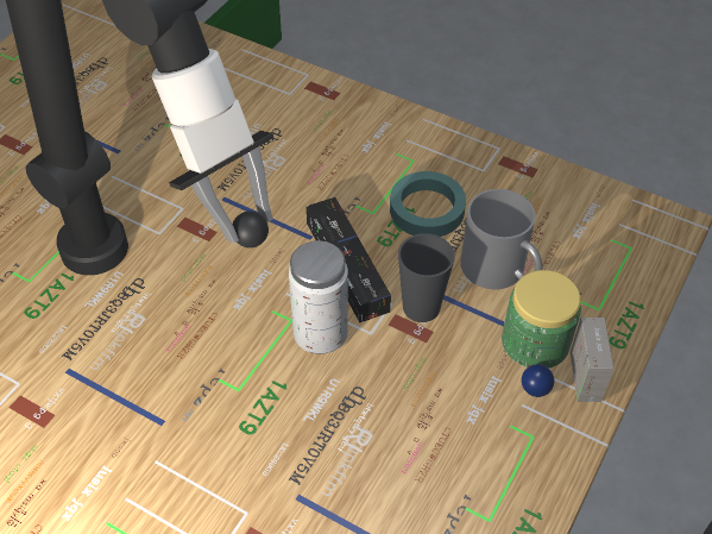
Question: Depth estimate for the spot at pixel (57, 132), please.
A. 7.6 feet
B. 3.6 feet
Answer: B. 3.6 feet

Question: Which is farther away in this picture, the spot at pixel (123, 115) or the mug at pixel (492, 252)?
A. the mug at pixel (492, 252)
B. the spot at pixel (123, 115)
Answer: B. the spot at pixel (123, 115)

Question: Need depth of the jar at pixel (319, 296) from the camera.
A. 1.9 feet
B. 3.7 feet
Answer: B. 3.7 feet

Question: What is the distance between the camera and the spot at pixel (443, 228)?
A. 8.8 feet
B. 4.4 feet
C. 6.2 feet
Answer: B. 4.4 feet

